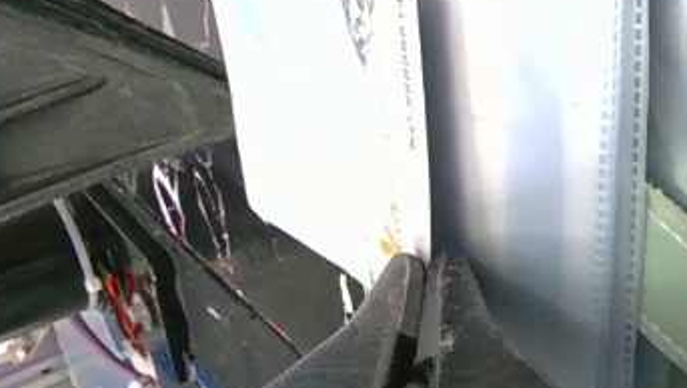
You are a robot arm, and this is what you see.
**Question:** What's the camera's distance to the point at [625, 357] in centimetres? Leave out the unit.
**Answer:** 13.0

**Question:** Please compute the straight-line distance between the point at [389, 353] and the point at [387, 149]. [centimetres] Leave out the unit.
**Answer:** 7.1

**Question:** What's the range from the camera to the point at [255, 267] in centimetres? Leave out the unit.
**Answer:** 28.6

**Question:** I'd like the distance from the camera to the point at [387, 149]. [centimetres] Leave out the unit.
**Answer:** 16.3

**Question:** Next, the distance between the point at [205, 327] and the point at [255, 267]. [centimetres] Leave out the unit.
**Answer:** 9.7

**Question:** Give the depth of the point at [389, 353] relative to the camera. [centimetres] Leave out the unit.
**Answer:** 9.7

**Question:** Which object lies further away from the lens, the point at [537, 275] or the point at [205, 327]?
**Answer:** point at [205, 327]

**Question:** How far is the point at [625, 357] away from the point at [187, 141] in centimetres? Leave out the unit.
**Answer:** 13.5

